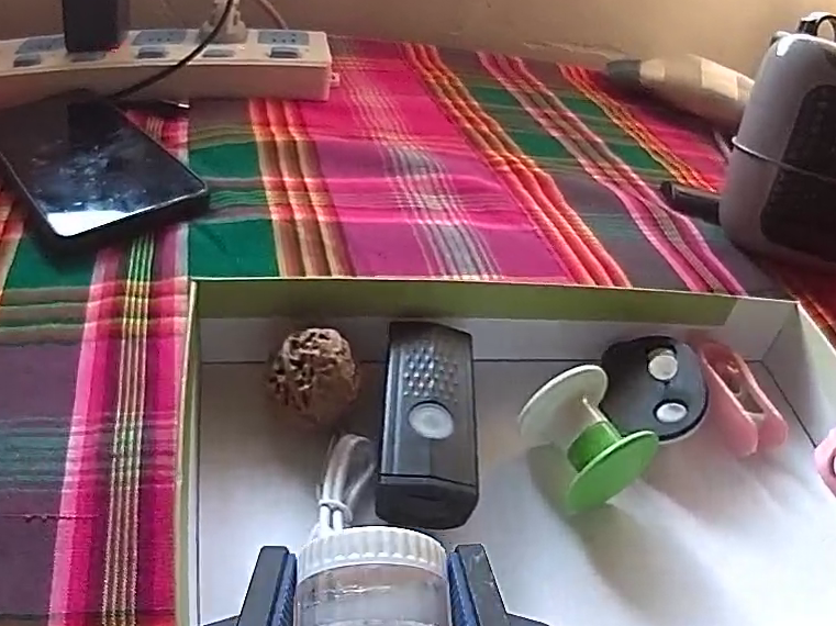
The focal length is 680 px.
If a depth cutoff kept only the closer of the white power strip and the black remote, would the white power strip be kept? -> No.
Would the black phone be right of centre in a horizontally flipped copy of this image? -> Yes.
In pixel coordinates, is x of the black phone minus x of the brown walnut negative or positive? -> Negative.
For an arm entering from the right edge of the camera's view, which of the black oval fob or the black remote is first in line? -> The black oval fob.
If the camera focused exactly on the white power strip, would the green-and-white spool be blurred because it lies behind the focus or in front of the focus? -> In front of the focus.
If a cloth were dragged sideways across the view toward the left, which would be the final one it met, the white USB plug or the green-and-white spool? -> The white USB plug.
